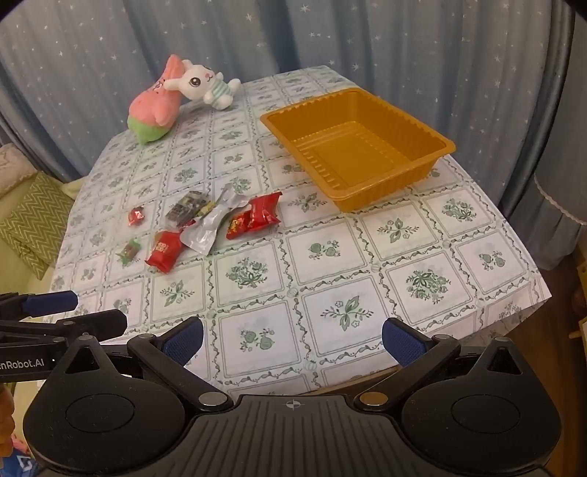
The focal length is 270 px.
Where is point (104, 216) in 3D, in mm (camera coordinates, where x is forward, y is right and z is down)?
(486, -403, -81)

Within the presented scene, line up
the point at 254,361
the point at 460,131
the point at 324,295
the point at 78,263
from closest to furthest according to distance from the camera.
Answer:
the point at 254,361 → the point at 324,295 → the point at 78,263 → the point at 460,131

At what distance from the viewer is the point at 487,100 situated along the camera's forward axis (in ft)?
2.66

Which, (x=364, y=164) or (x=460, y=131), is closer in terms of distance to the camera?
(x=364, y=164)

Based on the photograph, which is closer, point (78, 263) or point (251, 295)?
point (251, 295)

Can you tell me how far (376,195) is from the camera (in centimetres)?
35.2

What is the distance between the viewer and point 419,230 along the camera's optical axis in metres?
0.33

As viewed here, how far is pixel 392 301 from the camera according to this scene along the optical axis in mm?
283

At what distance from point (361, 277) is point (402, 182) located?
0.15m

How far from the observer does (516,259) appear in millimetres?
272

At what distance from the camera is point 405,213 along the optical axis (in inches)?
13.72

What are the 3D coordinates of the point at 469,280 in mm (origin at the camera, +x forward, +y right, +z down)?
(275, 209, 32)

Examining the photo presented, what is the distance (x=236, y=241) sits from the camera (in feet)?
1.23

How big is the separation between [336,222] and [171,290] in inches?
9.54

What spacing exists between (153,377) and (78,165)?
5.328 ft

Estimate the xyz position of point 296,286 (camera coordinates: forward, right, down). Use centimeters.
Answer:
(31.7, 0.5, 3.8)

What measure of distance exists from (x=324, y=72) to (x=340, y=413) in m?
0.89

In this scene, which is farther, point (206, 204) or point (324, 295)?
point (206, 204)

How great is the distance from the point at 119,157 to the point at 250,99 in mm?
403

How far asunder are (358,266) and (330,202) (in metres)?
0.11

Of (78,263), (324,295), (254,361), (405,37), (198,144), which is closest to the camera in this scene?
(254,361)

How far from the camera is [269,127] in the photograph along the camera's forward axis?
1.388 feet

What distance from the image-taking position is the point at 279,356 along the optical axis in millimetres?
273
